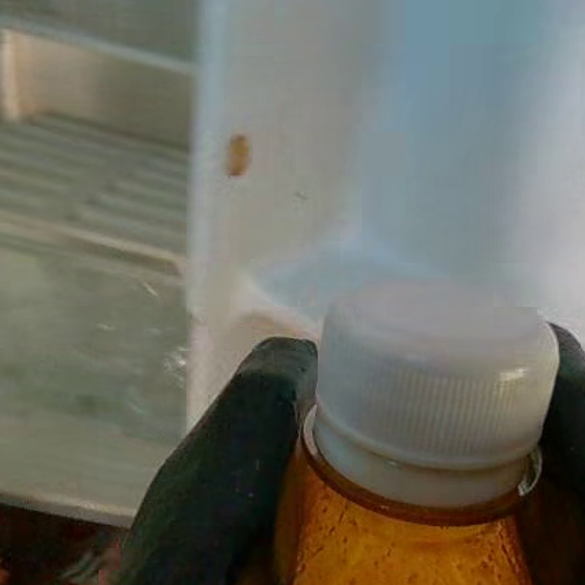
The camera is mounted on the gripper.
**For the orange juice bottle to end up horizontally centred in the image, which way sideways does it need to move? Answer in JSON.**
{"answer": "left"}

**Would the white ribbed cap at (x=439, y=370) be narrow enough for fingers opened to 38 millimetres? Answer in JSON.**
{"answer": true}

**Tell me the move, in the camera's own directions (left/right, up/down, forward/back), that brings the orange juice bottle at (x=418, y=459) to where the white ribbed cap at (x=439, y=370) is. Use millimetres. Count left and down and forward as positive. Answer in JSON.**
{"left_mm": -2, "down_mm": -10, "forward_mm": -2}

